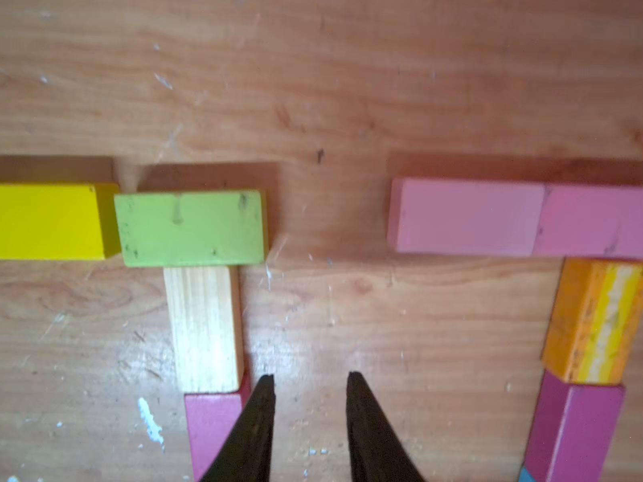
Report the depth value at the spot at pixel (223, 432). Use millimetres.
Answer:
around 136mm
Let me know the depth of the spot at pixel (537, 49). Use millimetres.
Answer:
around 118mm
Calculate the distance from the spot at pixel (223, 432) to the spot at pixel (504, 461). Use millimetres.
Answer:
around 161mm
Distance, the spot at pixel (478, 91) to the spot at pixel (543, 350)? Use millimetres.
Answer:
around 128mm
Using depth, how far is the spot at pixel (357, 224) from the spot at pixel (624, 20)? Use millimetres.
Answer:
around 138mm
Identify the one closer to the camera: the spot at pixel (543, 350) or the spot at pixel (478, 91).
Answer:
the spot at pixel (478, 91)
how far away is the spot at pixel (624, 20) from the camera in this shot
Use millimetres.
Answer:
around 118mm
